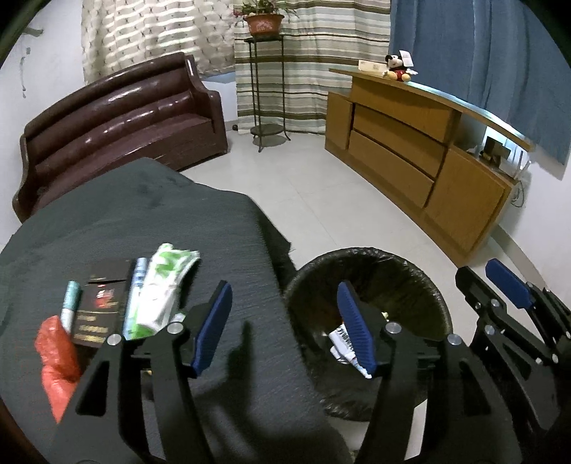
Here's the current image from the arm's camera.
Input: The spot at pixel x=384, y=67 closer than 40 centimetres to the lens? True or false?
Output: False.
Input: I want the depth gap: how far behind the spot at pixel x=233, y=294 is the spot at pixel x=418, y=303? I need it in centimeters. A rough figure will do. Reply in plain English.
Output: The camera's distance to the spot at pixel x=418, y=303 is greater than its distance to the spot at pixel x=233, y=294 by 12 centimetres.
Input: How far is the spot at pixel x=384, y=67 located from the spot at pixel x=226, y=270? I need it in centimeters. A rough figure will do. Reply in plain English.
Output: The Euclidean distance from the spot at pixel x=384, y=67 to the spot at pixel x=226, y=270 measures 137 centimetres.
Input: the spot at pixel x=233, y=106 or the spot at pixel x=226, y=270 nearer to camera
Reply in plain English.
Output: Measured from the camera, the closer of the spot at pixel x=233, y=106 and the spot at pixel x=226, y=270 is the spot at pixel x=226, y=270.
